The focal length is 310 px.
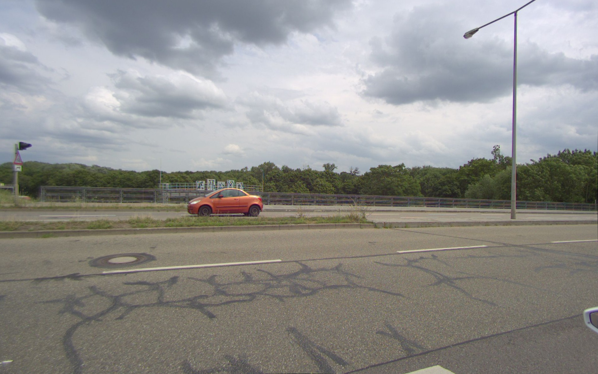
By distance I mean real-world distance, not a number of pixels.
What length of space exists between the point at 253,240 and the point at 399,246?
3.63 m

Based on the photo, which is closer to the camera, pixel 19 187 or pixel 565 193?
pixel 19 187

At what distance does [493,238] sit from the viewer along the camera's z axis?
926cm

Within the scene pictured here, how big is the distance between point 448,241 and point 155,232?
26.0 ft

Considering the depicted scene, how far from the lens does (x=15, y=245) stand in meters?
6.24

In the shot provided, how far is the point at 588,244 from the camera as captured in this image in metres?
9.06

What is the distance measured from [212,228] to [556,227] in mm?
14151

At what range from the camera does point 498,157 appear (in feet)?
226

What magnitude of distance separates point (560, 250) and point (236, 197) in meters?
12.7

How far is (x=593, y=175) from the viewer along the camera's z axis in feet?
148

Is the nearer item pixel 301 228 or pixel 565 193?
pixel 301 228

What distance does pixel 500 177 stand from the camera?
1982 inches

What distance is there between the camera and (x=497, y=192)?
4968 centimetres

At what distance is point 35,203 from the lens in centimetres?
1766

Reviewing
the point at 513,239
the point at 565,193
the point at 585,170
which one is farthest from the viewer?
the point at 565,193

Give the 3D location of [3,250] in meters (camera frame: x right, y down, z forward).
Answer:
(-5.76, 1.13, 5.93)

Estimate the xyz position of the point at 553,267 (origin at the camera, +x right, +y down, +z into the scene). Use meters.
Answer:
(5.03, 1.50, 6.10)

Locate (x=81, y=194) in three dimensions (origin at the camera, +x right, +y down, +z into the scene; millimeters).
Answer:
(-15290, 334, 21305)

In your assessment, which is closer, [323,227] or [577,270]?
[577,270]

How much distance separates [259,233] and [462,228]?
7.66 meters

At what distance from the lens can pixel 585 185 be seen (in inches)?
1933

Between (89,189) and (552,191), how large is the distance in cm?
5751

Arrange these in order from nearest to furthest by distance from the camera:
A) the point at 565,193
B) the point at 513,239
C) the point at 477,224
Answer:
the point at 513,239, the point at 477,224, the point at 565,193
